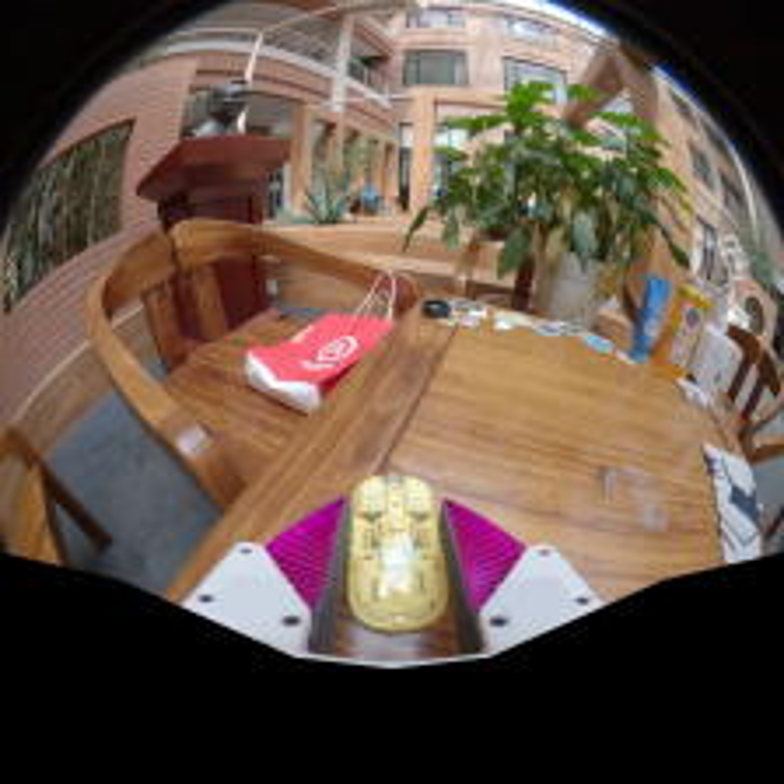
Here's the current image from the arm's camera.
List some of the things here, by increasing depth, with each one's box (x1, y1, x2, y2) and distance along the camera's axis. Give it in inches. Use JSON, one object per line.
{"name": "colorful sticker", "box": [584, 332, 612, 354], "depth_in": 18.1}
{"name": "wooden chair", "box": [84, 220, 378, 508], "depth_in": 18.6}
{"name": "red paper bag", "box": [245, 294, 396, 413], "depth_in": 21.0}
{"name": "red pedestal", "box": [136, 136, 290, 340], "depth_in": 31.4}

